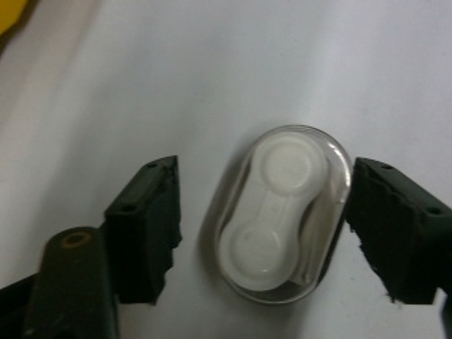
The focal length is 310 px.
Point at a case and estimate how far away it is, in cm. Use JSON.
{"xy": [283, 213], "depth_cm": 10.6}
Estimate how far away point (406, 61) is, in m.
0.134
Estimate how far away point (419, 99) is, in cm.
13.1
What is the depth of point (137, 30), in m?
0.137
